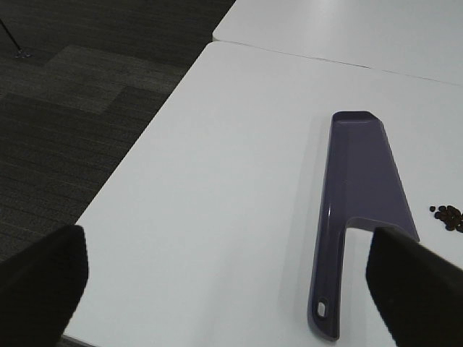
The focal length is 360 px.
Q: Please estimate how far the dustpan lies ahead of the gripper tips along its pointing axis. In inches, please. Just the number.
A: 11.8
Q: How far across, left or right, is the coffee bean from the jaws in inches?
A: 10.6 to the right
Q: How far is the dustpan displaced sideways from the gripper fingers in inches?
A: 6.5 to the right
